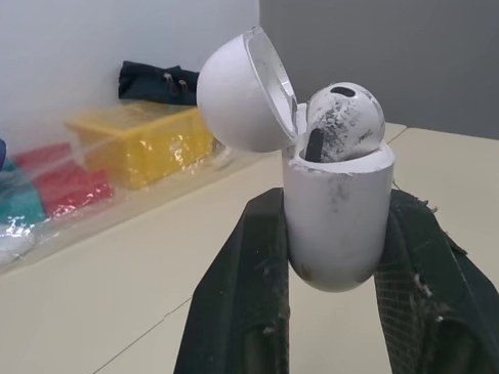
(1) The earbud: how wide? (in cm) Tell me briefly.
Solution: roughly 1.4 cm
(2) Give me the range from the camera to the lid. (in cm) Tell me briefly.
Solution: 6.7 cm or so.
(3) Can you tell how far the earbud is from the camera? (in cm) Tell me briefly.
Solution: Roughly 7.0 cm.
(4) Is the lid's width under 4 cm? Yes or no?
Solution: Yes.
